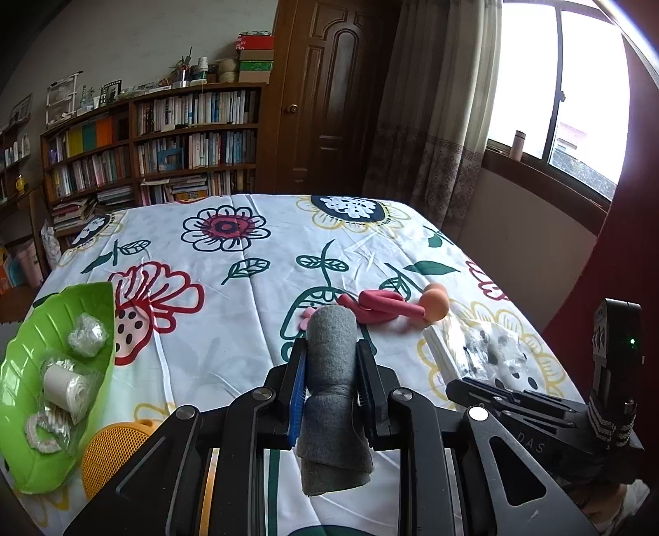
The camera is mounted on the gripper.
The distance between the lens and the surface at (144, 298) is 23.8 cm.
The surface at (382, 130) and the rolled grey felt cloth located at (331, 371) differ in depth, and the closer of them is the rolled grey felt cloth located at (331, 371).
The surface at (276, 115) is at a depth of 137.9 cm.
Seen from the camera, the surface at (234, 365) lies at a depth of 20.6 cm.
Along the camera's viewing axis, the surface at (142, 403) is 15.2 cm out.
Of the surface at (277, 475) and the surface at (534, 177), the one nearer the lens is the surface at (277, 475).
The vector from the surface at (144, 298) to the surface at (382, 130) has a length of 169.6 cm.
